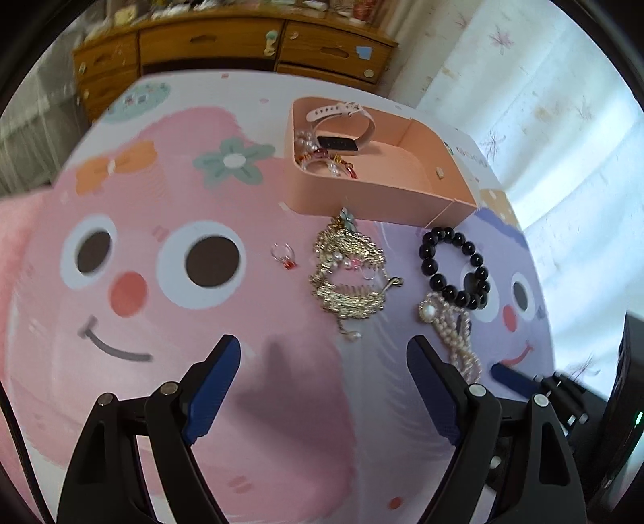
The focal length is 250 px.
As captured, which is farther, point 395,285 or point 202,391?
point 395,285

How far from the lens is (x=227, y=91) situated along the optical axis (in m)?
0.258

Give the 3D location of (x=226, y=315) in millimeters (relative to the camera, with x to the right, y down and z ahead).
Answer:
(-63, 28, 155)

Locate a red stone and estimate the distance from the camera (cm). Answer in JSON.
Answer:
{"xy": [285, 256], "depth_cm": 18.3}

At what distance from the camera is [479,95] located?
347mm

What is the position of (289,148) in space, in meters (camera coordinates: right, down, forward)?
(-0.027, -0.105, 0.189)

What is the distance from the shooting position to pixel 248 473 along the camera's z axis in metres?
0.115

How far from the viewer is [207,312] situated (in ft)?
0.499

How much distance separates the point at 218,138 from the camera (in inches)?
8.51

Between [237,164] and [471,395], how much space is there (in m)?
0.240

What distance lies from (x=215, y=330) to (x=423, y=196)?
0.620 feet

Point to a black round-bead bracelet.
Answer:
(455, 266)

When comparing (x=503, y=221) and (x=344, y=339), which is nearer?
(x=344, y=339)

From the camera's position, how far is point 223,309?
15.6cm

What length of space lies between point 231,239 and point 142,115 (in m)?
0.241

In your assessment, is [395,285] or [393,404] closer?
[393,404]

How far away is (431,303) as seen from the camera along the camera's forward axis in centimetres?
19.5

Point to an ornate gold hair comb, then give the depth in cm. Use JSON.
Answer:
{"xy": [350, 278], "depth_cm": 18.9}

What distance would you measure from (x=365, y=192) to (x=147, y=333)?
18.8 cm

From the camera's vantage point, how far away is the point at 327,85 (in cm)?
32.4
